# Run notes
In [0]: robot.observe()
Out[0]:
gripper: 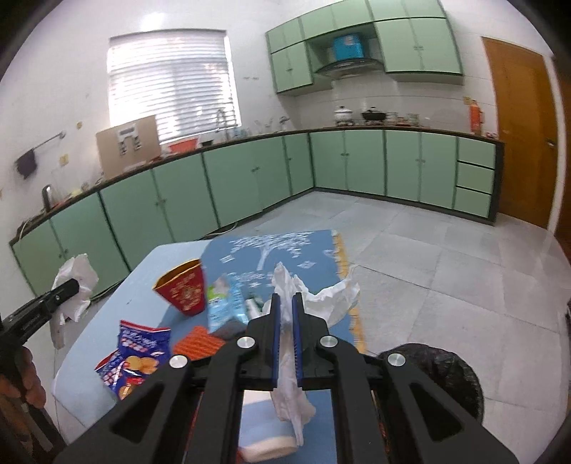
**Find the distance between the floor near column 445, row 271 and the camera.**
40.7 inches

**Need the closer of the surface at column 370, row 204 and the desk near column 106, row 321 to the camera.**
the desk near column 106, row 321

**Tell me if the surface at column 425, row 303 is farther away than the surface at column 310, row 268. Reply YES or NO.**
YES

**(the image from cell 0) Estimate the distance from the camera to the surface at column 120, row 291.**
17.1 inches

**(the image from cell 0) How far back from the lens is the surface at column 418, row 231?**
58.5 inches

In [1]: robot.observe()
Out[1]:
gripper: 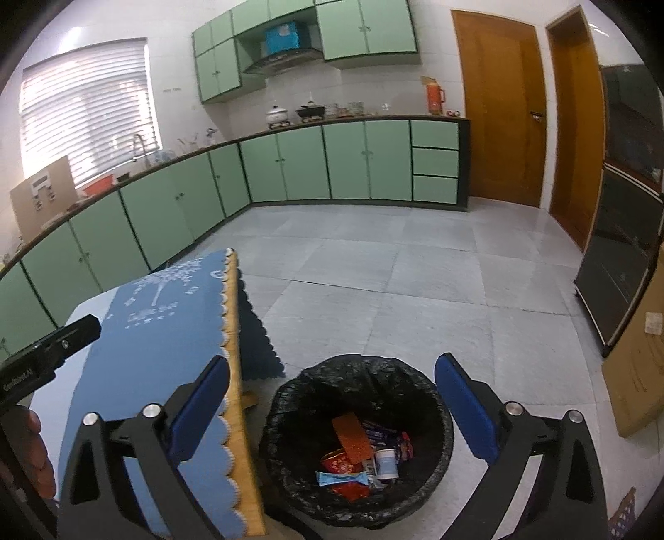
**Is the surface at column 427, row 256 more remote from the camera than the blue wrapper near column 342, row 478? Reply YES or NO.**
YES

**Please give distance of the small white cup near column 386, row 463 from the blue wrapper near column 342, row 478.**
4.2 inches

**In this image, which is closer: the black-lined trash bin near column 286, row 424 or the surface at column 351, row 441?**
the black-lined trash bin near column 286, row 424

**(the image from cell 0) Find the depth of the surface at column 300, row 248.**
19.6 inches

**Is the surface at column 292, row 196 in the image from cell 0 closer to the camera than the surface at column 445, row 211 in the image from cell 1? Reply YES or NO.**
NO

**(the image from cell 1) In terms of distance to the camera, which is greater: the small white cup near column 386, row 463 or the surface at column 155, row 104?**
the surface at column 155, row 104

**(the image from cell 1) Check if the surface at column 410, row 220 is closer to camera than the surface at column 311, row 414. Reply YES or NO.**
NO

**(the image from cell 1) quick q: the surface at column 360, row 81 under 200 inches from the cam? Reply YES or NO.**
YES

